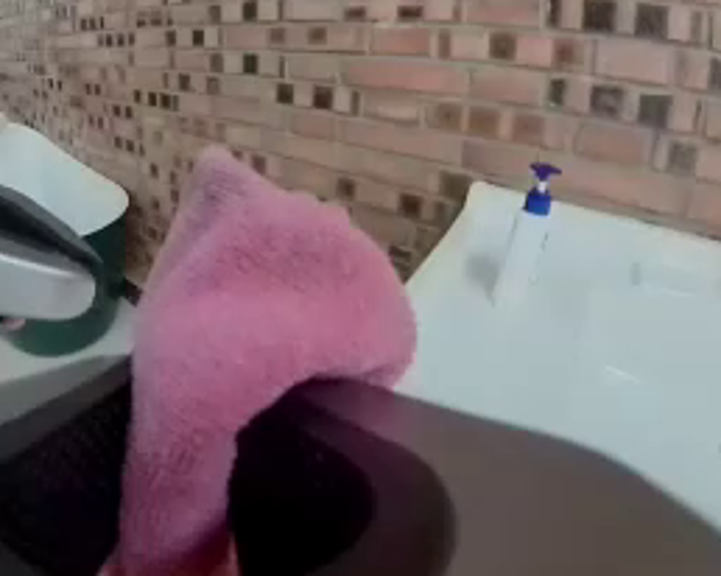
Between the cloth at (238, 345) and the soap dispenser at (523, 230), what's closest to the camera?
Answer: the cloth
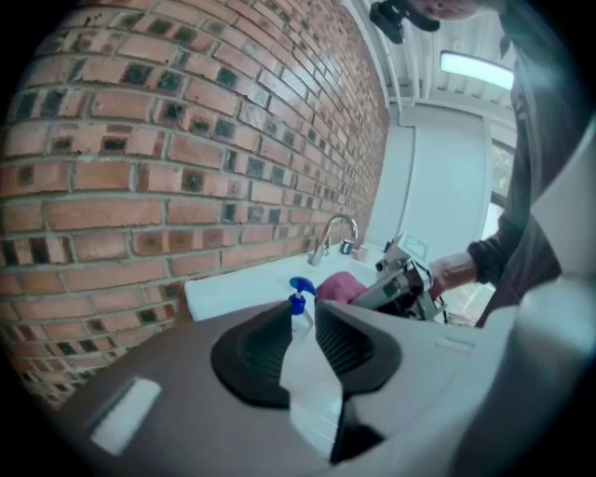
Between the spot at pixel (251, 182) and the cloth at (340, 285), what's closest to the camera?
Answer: the cloth at (340, 285)
